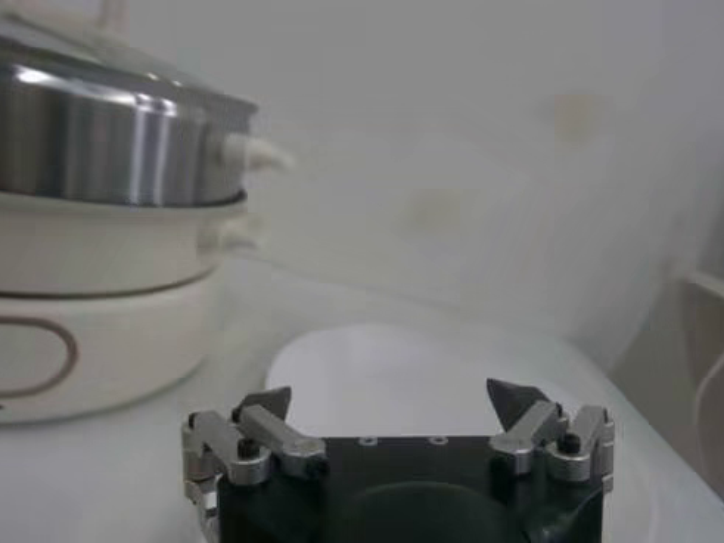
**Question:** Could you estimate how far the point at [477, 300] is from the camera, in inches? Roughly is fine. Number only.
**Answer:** 30

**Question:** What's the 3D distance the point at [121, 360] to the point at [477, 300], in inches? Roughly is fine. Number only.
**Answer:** 22

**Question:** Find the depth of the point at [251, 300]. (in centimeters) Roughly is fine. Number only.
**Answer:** 60

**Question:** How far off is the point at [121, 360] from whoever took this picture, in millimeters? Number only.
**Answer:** 320

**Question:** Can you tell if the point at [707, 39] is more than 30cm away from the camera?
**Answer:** yes

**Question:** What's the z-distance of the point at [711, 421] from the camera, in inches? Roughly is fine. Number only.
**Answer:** 30

